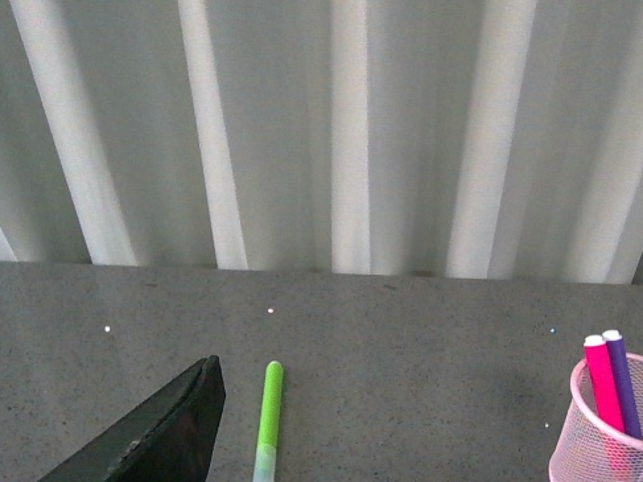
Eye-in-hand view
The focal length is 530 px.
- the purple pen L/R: Right
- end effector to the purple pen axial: 22 cm
